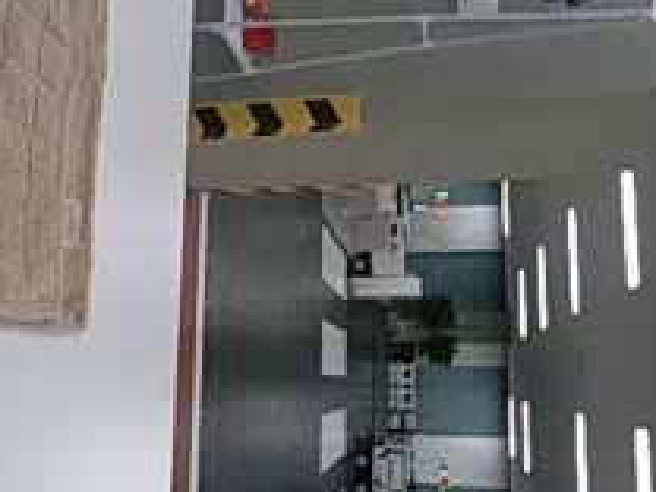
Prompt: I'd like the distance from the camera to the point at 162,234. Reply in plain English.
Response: It's 0.53 m away.

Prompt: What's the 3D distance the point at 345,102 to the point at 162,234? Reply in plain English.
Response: About 1.76 m apart.

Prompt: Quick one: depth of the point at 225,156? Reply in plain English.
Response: It's roughly 2.54 m from the lens.

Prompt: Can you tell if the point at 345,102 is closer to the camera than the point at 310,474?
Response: yes

